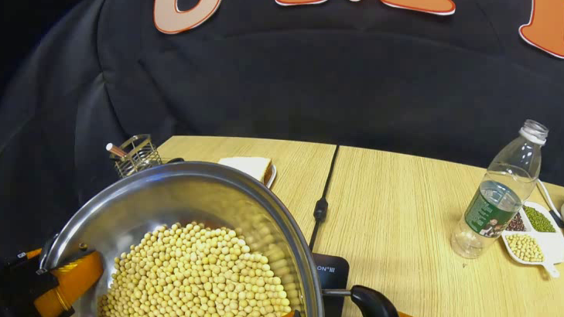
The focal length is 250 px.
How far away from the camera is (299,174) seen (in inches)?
17.54

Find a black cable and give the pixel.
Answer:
[320, 209]

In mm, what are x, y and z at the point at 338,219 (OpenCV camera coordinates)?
(82, 101, 346)

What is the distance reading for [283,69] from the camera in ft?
1.706

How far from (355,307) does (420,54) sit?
52.3 cm

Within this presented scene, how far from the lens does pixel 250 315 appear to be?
5.53 inches

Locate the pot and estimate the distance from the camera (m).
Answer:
(176,185), 0.199 m

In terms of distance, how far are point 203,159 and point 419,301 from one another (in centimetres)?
50.5

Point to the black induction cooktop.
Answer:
(329,274)

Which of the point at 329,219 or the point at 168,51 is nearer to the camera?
the point at 329,219

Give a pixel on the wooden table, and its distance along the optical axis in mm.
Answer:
(415,232), 305 mm

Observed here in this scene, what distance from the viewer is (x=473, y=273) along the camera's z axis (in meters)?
0.218

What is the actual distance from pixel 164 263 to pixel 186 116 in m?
0.574

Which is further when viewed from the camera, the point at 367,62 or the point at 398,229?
the point at 367,62

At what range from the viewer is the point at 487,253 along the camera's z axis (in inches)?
9.35

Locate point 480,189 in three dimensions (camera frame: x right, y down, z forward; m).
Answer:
(0.231, 0.031, 0.221)

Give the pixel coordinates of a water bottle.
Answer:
[497, 202]

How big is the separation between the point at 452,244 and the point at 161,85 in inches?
31.39

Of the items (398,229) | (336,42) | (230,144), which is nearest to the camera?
(398,229)

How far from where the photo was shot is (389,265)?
0.864 ft

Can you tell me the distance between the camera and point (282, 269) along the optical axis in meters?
0.161

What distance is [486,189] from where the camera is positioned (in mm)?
208
